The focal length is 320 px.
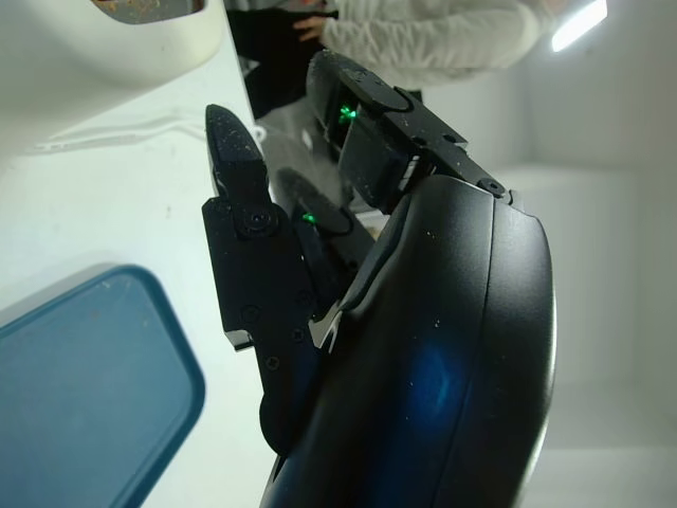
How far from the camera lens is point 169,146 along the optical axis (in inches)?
13.08

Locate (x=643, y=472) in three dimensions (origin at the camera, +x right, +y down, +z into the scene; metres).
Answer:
(2.737, 1.937, 2.584)

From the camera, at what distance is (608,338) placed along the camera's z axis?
118.21 inches

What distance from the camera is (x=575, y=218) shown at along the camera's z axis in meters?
2.997

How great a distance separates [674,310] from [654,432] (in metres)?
1.109

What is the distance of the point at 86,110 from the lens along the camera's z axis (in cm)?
11.6

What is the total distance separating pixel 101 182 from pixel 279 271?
248 mm

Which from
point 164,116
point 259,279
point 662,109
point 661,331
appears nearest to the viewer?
point 259,279

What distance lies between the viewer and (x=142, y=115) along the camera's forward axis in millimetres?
303

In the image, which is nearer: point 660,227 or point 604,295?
point 660,227

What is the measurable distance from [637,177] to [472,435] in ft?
12.114

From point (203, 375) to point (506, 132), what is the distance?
378.4cm

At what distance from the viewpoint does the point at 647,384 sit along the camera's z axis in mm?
2868

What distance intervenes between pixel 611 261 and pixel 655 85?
148.8cm

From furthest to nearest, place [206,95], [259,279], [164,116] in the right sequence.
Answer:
[206,95], [164,116], [259,279]

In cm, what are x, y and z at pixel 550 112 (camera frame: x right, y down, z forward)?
(217.9, -132.1, 306.9)

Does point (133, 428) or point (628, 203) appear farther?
point (628, 203)

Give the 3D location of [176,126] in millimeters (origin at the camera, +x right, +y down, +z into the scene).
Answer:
(-164, -133, 346)

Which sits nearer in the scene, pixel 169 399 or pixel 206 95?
pixel 169 399

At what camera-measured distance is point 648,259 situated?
8.750 feet

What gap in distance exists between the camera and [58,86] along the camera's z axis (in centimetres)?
9.7

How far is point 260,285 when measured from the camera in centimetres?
7.9

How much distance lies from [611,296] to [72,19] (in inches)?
157.05
